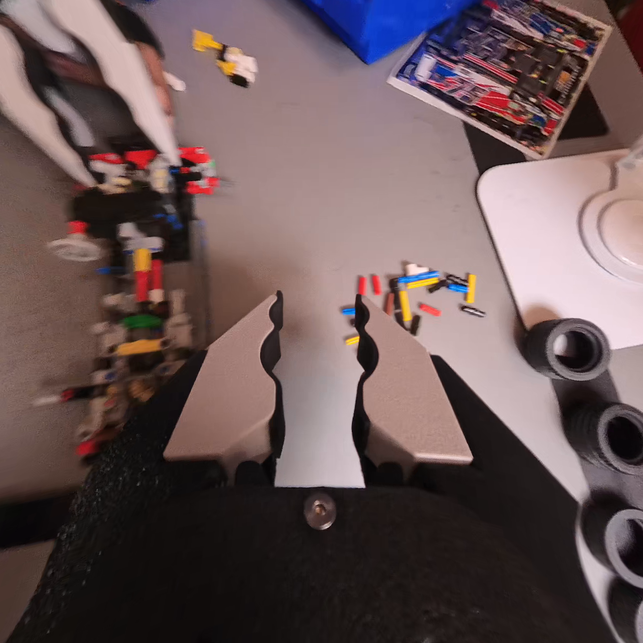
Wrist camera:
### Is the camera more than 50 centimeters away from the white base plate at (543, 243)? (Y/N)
N.

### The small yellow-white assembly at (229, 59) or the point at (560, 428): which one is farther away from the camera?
The small yellow-white assembly at (229, 59).

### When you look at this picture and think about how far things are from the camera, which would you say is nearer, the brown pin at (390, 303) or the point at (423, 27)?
The brown pin at (390, 303).

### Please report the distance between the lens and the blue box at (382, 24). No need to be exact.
~23 centimeters.

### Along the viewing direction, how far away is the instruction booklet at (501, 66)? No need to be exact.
~27 centimeters.

